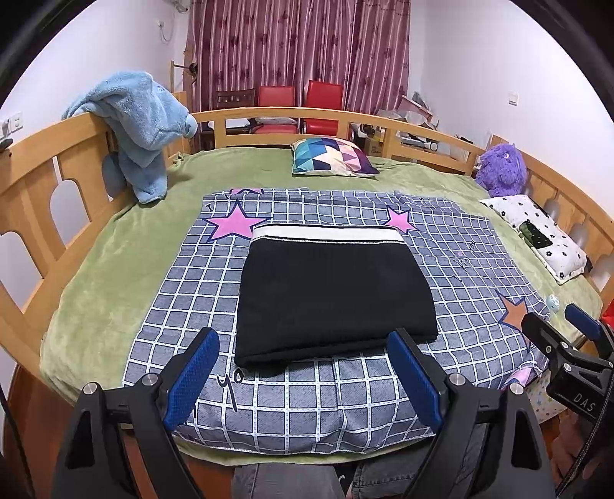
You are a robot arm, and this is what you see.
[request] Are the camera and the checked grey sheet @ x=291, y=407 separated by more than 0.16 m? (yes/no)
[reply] Yes
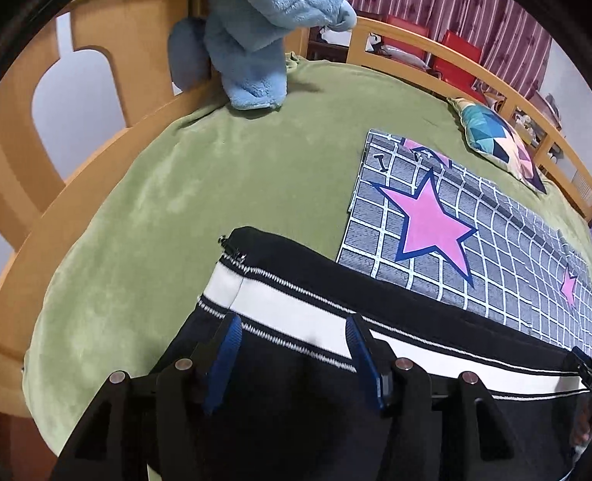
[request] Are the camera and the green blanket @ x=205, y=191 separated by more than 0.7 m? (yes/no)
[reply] No
